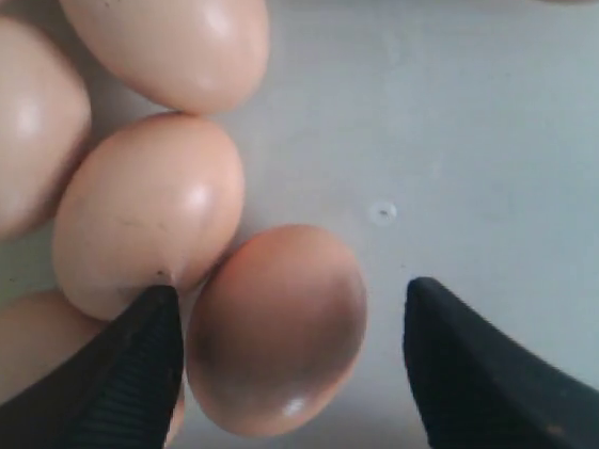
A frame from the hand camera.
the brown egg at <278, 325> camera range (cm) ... 11.4
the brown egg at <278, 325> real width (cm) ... 5.1
